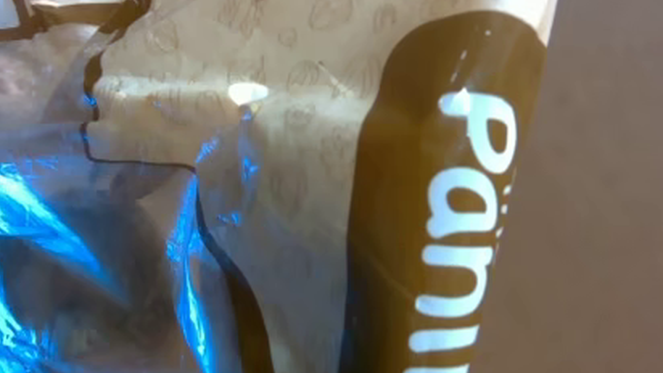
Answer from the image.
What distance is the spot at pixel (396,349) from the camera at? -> 2.4 inches.
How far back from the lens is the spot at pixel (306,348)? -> 2.6 inches.
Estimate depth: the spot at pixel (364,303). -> 2.4 inches.
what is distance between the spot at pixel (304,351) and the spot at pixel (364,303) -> 0.4 inches.
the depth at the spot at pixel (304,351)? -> 2.6 inches.
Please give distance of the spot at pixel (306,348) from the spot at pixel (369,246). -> 0.6 inches.
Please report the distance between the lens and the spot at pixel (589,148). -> 8.7 inches.
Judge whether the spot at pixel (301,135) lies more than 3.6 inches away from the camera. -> No.
